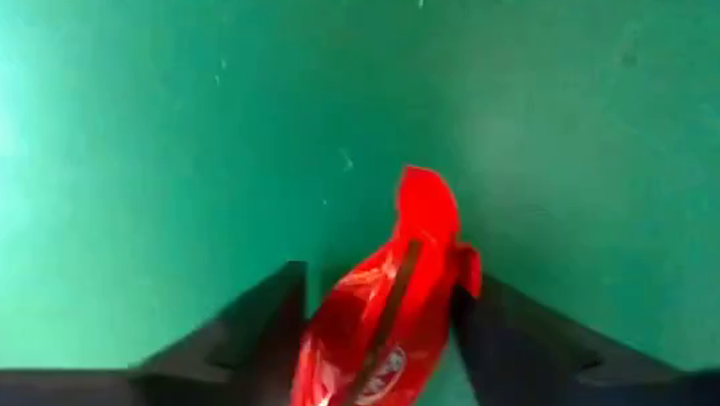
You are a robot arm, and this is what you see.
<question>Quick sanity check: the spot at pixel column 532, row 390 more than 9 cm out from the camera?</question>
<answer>no</answer>
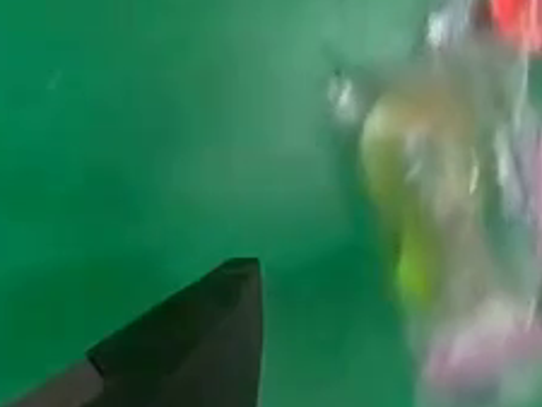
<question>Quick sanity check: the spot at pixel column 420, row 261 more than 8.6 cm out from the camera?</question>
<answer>yes</answer>
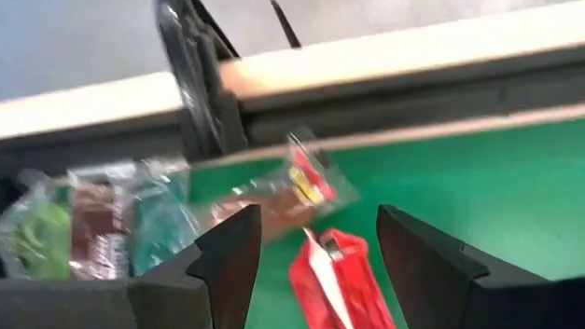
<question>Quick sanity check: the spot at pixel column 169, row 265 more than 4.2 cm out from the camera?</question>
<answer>yes</answer>
